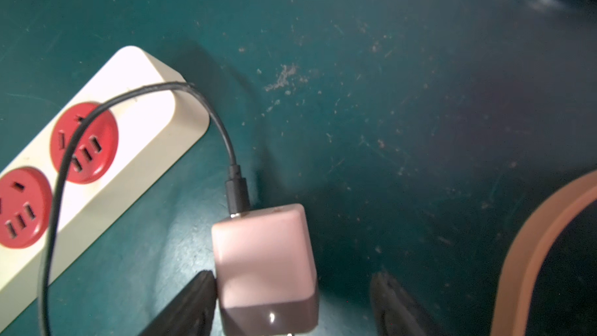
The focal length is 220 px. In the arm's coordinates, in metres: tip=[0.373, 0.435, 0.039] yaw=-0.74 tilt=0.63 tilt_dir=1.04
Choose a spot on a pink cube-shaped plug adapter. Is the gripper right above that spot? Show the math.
Pink cube-shaped plug adapter: pixel (263, 266)
Where the gripper would land: (290, 285)
Error right in the picture ≈ -0.008 m
Error up in the picture ≈ 0.010 m
Picture right, in the arm's axes = (cos(yaw), sin(yaw)) = (cos(-0.74), sin(-0.74)) = (0.738, -0.674)
Picture up, in the arm's axes = (-sin(yaw), cos(yaw)) = (0.674, 0.738)
Move = error right · picture right + error up · picture up = -0.008 · (0.738, -0.674) + 0.010 · (0.674, 0.738) = (0.001, 0.013) m
Goal = tip + move = (0.373, 0.435) + (0.001, 0.013) = (0.374, 0.448) m
Distance to move = √(0.001² + 0.013²) = 0.013 m
Lined up (within 0.02 m)? 0.013 < 0.02, so yes
